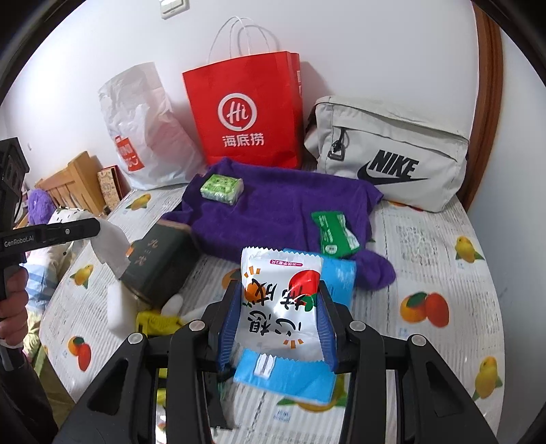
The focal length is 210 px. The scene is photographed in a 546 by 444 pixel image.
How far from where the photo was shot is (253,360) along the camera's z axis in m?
0.159

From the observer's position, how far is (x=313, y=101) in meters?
0.427

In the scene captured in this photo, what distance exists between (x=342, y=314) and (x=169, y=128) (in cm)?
50.1

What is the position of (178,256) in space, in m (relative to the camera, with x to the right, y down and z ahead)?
(-0.137, 0.033, 0.268)

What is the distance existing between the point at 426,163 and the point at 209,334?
413mm

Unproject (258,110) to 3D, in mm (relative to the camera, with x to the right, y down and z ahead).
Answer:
(-38, -238, 363)

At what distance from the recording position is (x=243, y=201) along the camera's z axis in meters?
0.395

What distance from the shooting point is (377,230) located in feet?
1.067

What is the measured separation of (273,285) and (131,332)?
22.4 cm

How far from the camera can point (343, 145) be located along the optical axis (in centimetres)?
35.4

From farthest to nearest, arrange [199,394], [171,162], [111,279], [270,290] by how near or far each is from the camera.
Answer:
[171,162]
[111,279]
[270,290]
[199,394]

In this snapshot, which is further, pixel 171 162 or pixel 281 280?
pixel 171 162

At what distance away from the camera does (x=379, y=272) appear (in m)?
0.248

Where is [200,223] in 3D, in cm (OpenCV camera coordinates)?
(-14.2, -1.5, 36.6)

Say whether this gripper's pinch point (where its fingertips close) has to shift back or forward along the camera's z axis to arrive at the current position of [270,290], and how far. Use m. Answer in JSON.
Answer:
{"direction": "back", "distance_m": 0.019}

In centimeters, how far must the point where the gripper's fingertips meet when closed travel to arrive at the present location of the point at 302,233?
20.0

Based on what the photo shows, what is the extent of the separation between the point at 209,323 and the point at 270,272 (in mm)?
45

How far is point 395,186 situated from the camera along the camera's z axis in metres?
0.344

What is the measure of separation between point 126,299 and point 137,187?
40.8cm

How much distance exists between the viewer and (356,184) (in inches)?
14.32

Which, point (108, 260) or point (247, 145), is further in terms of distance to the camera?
point (247, 145)

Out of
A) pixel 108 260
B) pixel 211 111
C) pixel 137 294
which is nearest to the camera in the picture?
pixel 108 260

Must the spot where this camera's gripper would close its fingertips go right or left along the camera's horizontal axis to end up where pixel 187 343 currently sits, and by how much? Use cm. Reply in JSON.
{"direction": "left", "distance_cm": 3.5}

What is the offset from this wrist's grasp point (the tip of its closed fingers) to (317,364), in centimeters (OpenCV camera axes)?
(3.3, 7.5, 2.1)

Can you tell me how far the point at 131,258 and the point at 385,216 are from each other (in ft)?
1.391

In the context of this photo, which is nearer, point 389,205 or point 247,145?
point 389,205

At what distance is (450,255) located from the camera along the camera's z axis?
10.61 inches
